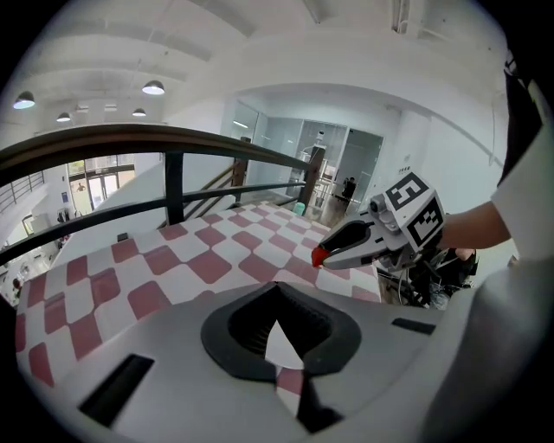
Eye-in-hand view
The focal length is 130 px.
1. Checking: how far is the surface at (190, 291) from my camera right now? Reply in plain English.
It's about 0.19 m away.
2. Looking at this photo, is the surface at (273, 205) or the surface at (250, 114) farther from where the picture was taken? Reply in plain English.
The surface at (250, 114) is further away.
3. Does the camera see the surface at (180, 200) from a shorter distance than the surface at (310, 101)?
yes
4. Checking: how far is the surface at (352, 136) from my camera right now? Reply in plain English.
Looks like 2.98 m.
5. the depth at the surface at (373, 178)? Reply in plain English.
That's 2.44 m.
